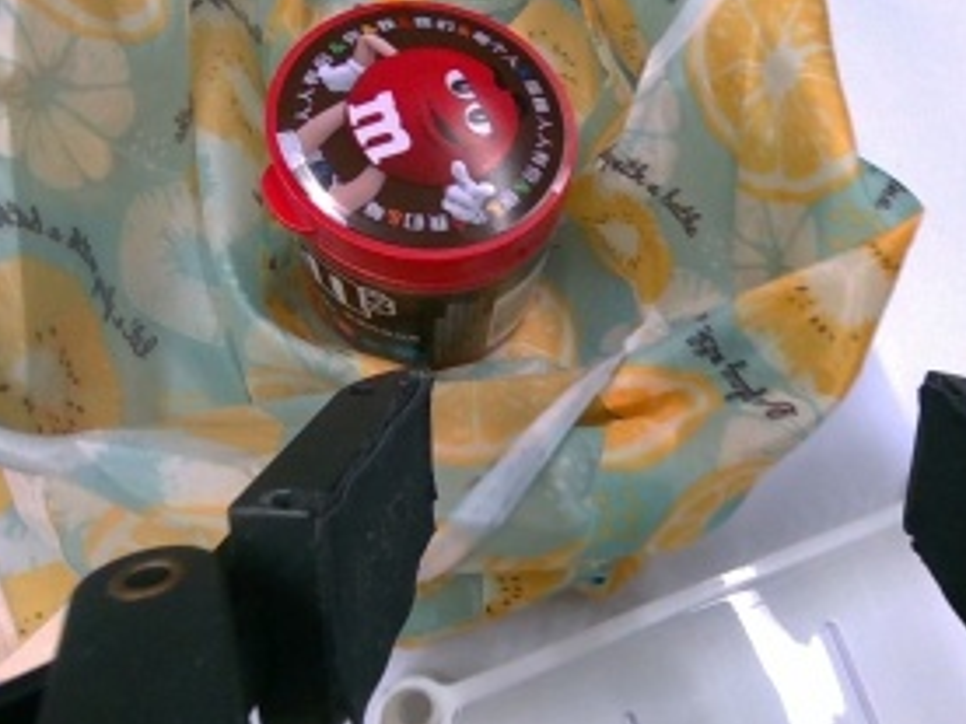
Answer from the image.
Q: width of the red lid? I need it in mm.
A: 62
